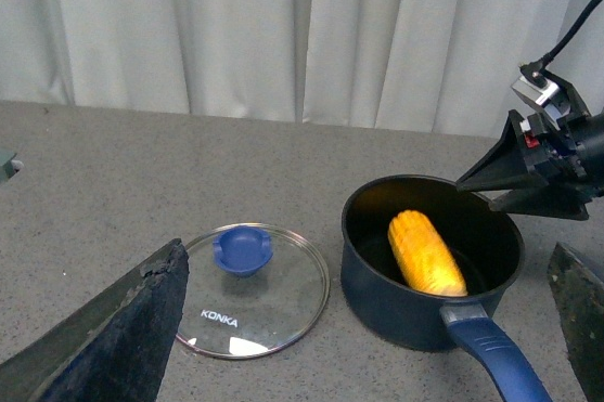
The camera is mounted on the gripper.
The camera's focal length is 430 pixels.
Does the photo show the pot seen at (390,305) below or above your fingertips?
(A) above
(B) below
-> (B) below
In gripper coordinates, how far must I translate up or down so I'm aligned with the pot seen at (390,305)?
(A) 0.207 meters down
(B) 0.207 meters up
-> (A) 0.207 meters down
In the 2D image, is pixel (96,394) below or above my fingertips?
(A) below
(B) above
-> (A) below
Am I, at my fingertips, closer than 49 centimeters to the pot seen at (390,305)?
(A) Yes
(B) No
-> (A) Yes
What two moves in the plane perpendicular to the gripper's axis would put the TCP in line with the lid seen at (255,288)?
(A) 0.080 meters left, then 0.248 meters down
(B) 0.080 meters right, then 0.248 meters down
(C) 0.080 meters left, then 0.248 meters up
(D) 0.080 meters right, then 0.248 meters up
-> (A) 0.080 meters left, then 0.248 meters down
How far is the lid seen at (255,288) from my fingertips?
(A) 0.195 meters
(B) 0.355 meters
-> (B) 0.355 meters
